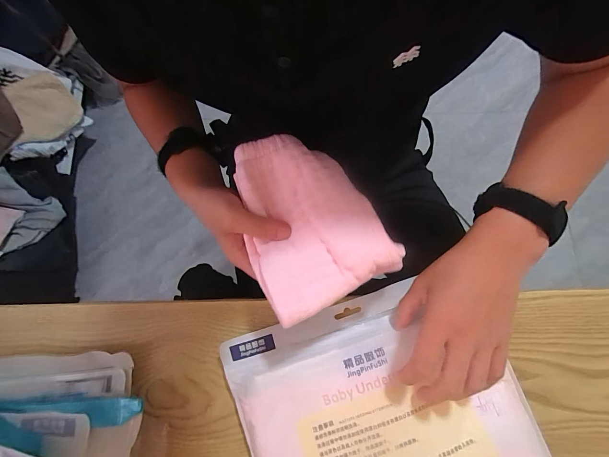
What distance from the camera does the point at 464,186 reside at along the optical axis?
1144mm

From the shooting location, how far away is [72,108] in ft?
3.454

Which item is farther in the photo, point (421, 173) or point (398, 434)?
point (421, 173)

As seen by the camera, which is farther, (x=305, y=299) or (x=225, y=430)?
(x=225, y=430)

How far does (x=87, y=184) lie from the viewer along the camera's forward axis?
1.160 meters

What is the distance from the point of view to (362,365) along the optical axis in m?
0.303

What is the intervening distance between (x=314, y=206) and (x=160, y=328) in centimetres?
23.5

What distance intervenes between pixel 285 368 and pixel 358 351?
0.080m

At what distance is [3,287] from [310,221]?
1034 mm

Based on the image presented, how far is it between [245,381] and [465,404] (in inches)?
8.85

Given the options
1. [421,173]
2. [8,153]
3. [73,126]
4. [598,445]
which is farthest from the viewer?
[73,126]

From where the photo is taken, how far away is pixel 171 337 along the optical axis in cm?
34.3

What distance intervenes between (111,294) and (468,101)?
156.7 cm

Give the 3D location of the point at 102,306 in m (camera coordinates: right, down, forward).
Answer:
(-0.241, 0.092, 0.351)

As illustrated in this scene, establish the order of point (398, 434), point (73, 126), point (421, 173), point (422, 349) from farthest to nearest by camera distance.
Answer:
1. point (73, 126)
2. point (421, 173)
3. point (398, 434)
4. point (422, 349)

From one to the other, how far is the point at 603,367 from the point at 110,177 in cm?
143.0

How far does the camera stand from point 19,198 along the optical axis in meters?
0.922

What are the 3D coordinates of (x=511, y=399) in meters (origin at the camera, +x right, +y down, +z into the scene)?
(0.211, 0.174, 0.300)

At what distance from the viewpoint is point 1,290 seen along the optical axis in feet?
2.725

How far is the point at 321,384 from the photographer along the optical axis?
303mm

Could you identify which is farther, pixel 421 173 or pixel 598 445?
pixel 421 173

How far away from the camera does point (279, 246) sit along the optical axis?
0.935 feet

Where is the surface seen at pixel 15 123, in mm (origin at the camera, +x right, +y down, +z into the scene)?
(-910, -329, 925)
